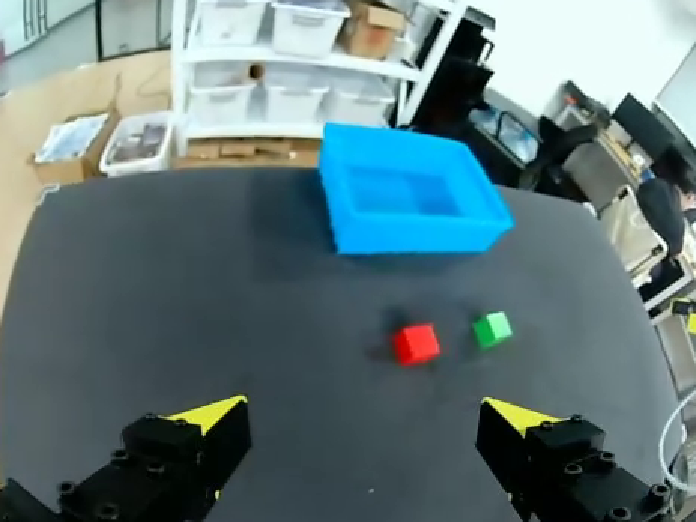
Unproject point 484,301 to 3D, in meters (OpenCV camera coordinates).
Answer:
(0.175, 0.050, 0.378)

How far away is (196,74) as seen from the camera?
1169 millimetres

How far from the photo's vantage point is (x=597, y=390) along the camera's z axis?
0.346 metres

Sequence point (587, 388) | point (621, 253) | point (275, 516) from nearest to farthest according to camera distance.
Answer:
point (275, 516) < point (587, 388) < point (621, 253)

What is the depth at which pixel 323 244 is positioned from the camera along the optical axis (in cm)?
35.9

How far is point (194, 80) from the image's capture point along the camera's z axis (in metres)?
1.161

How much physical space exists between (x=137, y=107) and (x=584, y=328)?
2.381m

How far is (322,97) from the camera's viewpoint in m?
1.433

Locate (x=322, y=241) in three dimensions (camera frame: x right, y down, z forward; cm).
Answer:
(-2.9, -2.2, 36.1)

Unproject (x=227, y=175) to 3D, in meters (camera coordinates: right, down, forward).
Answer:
(-0.157, -0.113, 0.384)

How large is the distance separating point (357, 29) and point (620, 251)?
1.749 meters

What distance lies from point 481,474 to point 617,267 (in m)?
0.639

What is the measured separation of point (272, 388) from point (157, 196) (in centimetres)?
26.4

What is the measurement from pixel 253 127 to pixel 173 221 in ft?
4.008

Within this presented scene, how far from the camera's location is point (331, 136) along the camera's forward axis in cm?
37.0

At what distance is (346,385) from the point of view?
27.3 centimetres

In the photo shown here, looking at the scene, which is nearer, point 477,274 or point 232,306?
point 232,306

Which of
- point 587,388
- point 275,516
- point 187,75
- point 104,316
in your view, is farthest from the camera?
point 187,75

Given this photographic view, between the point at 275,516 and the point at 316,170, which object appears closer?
the point at 275,516

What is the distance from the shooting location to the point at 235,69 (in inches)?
46.33

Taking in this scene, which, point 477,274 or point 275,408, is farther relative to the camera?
point 477,274

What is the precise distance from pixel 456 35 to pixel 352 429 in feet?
5.966

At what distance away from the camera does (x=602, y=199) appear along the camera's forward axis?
2.253 m
